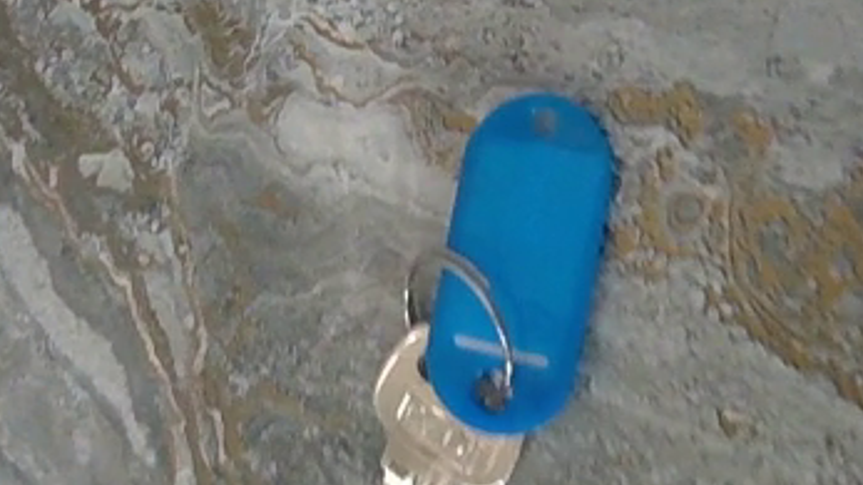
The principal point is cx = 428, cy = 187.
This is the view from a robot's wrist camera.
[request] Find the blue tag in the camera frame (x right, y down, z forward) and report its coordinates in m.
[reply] (0.015, 0.002, 0.135)
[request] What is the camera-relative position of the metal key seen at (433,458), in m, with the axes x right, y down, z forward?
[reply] (0.001, 0.042, 0.149)
